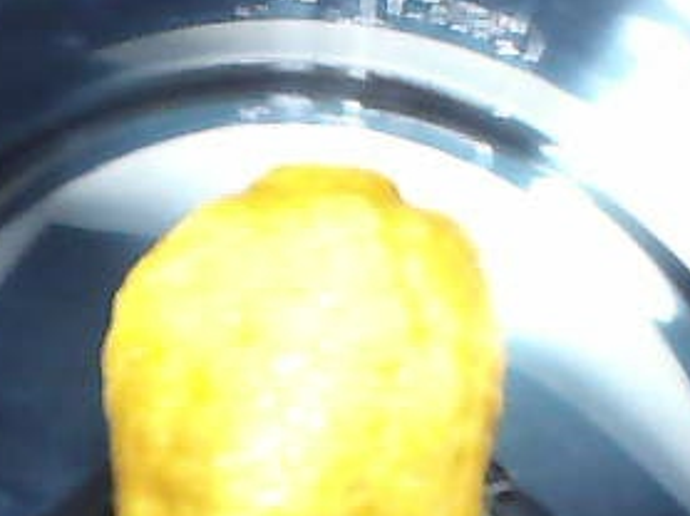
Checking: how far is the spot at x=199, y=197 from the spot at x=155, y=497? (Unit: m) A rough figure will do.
Around 0.06 metres, point to point.
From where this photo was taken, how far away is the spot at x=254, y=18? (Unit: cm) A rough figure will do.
About 15 centimetres from the camera.
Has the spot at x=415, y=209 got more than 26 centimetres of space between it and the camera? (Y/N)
N
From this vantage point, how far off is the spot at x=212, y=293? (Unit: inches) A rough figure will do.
Roughly 4 inches.
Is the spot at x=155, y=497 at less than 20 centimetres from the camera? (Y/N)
Y
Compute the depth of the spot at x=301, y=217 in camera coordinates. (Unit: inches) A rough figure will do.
Roughly 4 inches.
